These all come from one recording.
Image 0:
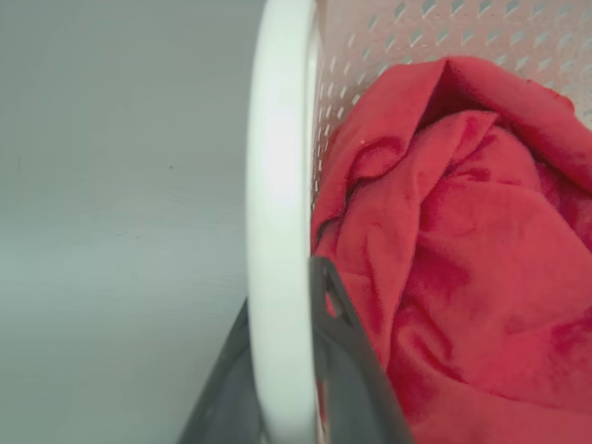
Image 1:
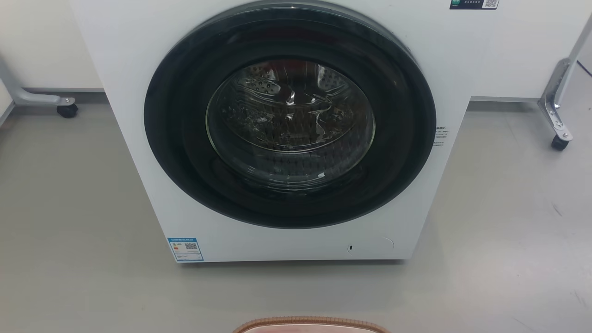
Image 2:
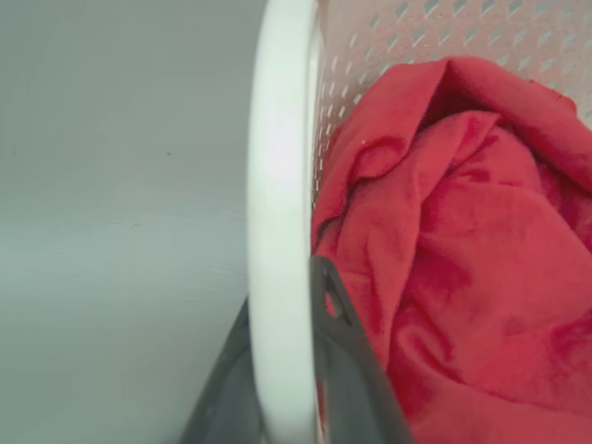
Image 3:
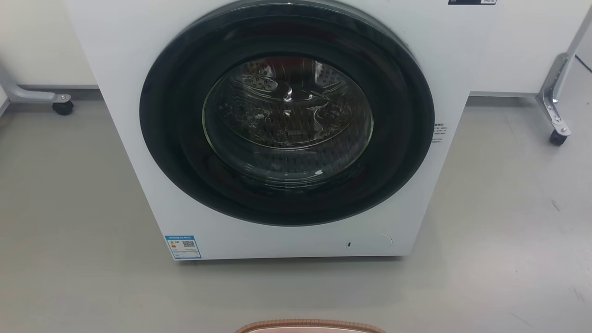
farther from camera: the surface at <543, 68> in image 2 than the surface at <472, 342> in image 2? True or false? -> true
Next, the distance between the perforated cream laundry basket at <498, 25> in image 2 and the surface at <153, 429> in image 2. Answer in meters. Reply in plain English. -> Between the perforated cream laundry basket at <498, 25> in image 2 and the surface at <153, 429> in image 2, the distance is 0.384 meters.
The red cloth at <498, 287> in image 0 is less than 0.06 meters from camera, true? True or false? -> false
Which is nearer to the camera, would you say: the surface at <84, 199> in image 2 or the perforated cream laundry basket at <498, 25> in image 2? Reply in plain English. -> Depth-wise, of the surface at <84, 199> in image 2 and the perforated cream laundry basket at <498, 25> in image 2, the nearer is the perforated cream laundry basket at <498, 25> in image 2.
